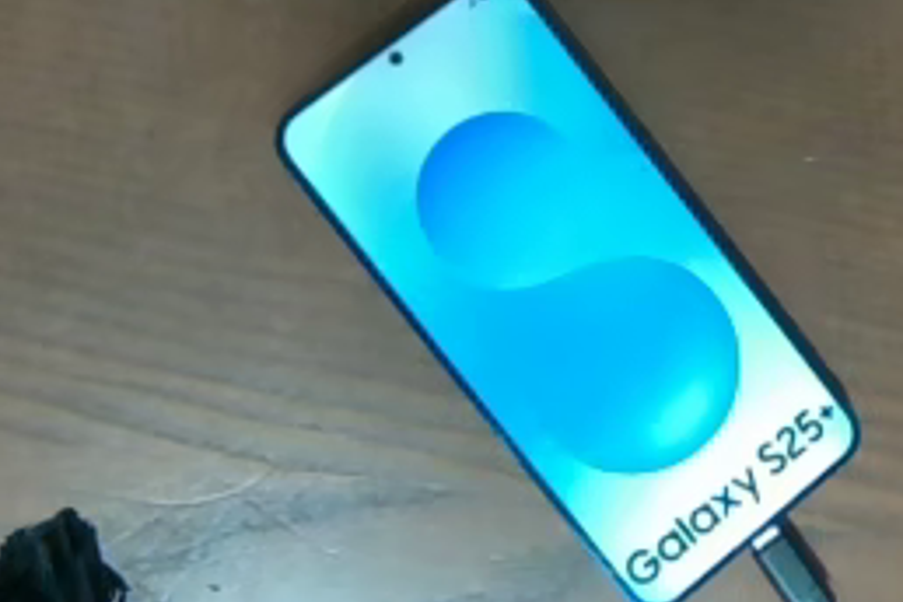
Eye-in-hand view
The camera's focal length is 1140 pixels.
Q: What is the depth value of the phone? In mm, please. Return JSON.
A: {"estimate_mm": 285}
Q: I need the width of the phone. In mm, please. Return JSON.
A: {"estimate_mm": 76}
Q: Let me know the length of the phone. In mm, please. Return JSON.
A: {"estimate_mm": 155}
